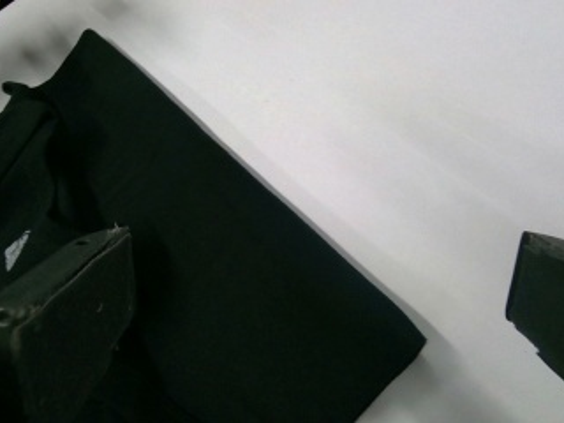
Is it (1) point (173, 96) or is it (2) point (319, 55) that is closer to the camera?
(2) point (319, 55)

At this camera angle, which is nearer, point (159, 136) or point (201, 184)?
point (201, 184)

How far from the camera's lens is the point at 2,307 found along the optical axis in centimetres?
5.7

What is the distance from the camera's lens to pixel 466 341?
14.9 cm

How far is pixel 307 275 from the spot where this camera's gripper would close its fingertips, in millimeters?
68

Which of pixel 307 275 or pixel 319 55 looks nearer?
pixel 307 275

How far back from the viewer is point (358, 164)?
0.662 feet

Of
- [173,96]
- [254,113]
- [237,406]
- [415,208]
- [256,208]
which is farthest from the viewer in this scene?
[173,96]

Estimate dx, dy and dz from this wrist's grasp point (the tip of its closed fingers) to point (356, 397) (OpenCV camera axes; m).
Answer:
(0.021, 0.066, 0.037)

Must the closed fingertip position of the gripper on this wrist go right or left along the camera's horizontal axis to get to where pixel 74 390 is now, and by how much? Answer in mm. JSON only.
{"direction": "left", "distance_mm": 45}

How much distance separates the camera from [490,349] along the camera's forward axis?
0.145m

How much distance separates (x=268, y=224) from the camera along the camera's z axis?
0.195m

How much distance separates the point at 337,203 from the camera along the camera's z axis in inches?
7.69

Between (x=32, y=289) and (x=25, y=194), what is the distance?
216 mm

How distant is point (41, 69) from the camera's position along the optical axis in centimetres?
36.0

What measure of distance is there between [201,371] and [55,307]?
0.404ft

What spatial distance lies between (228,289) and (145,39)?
0.821 ft

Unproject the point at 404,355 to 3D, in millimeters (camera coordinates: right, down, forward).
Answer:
(48, 57, 151)

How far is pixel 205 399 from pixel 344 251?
0.090m

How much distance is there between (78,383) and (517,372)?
145mm

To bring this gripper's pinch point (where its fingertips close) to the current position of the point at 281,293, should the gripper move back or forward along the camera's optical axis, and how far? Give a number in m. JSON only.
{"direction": "forward", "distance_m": 0.064}

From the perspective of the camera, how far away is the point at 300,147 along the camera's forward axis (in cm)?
21.9

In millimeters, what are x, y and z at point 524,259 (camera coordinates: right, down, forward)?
(55, 11, 87)

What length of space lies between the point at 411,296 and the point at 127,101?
0.779ft

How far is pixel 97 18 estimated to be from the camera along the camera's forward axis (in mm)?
373

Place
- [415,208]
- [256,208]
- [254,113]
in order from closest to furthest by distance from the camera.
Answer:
[415,208] < [256,208] < [254,113]

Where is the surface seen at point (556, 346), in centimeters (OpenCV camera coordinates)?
(5.7, 2.8, 7.9)
